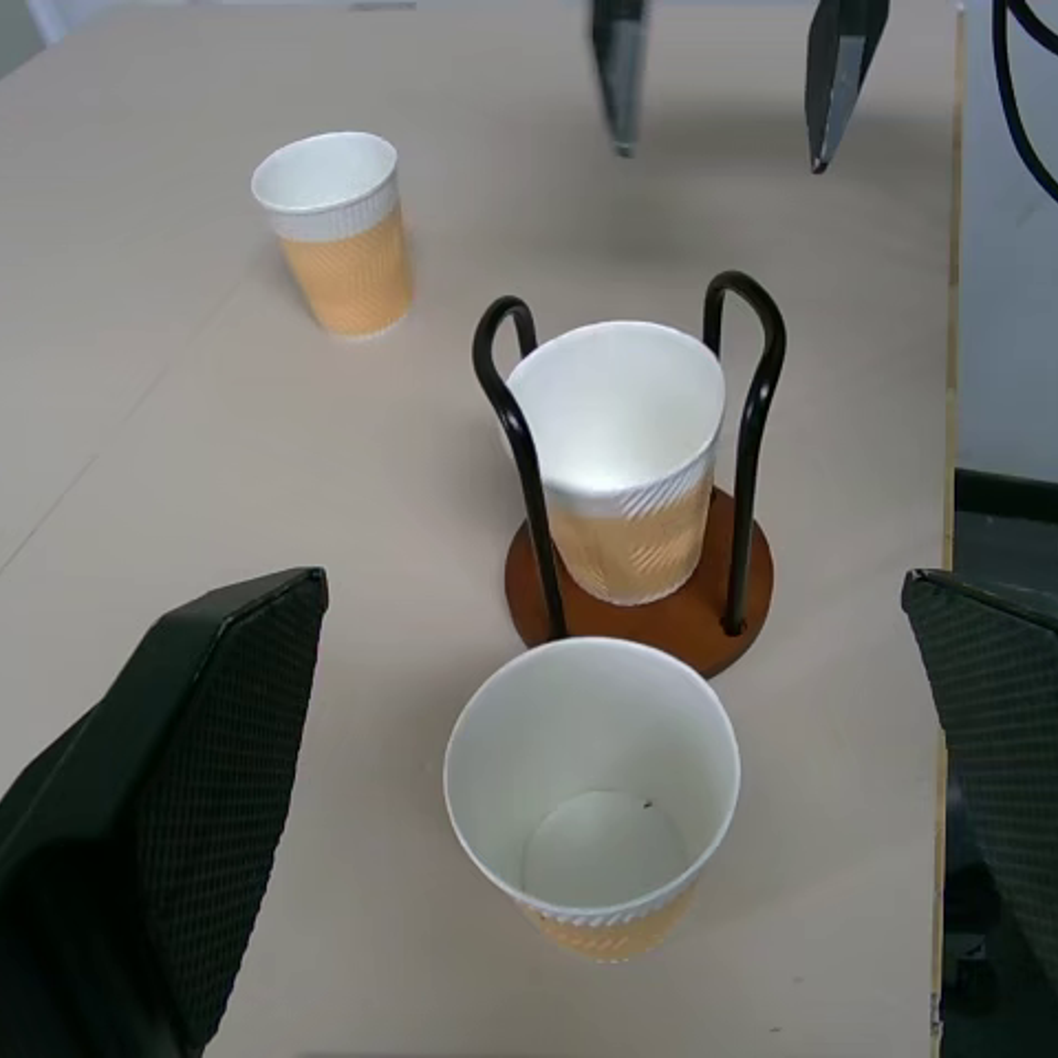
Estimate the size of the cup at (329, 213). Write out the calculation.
True span ≈ 10.0 cm
Endpoints: (319, 136), (345, 335)
Span in pixels = √((345 - 319)² + (335 - 136)²) = 201 px
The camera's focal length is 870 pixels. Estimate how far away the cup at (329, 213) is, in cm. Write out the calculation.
Distance from the camera = focal length · true span / span in pixels = 870 · 10.0 / 201 = 43.3 cm
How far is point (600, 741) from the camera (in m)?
0.272
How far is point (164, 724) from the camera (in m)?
0.065
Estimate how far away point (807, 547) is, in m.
0.349
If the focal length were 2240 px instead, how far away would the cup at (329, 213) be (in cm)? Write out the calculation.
Distance from the camera = focal length · true span / span in pixels = 2240 · 10.0 / 201 = 111.4 cm
